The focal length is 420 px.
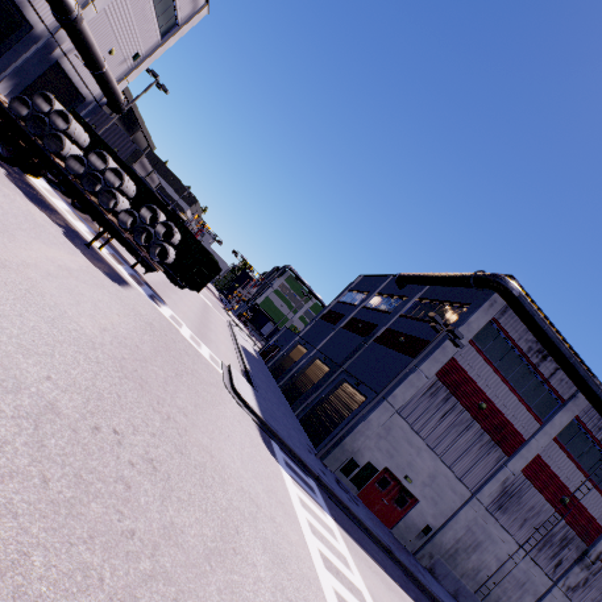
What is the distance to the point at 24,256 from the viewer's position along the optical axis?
940cm

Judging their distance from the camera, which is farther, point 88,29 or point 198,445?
point 88,29

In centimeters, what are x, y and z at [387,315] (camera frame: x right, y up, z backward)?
(664, -115, -3400)

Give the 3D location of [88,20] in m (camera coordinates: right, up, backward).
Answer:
(-10.70, 14.06, -20.14)

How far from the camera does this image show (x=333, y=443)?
78.7ft

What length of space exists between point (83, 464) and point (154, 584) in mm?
1721

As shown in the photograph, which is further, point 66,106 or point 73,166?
point 66,106

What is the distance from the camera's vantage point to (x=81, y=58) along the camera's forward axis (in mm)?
22293

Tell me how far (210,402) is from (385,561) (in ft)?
35.1

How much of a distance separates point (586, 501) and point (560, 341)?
10.7m

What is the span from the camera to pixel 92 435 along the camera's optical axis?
238 inches

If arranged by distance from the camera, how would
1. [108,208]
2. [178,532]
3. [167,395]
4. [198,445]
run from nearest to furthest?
1. [178,532]
2. [198,445]
3. [167,395]
4. [108,208]

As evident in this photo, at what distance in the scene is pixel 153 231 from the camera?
16.4 metres

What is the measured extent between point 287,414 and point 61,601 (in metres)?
24.3

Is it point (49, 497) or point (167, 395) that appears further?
point (167, 395)

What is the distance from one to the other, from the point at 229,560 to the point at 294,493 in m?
7.42

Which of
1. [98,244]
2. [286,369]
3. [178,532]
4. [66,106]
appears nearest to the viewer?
[178,532]

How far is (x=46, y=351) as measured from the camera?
22.4ft

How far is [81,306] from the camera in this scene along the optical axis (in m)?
10.1

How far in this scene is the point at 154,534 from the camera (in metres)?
5.52

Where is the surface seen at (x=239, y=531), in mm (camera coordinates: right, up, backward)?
(-1204, -4349, -7884)

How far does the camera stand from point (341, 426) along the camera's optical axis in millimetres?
25325

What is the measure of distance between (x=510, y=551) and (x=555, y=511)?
353 centimetres
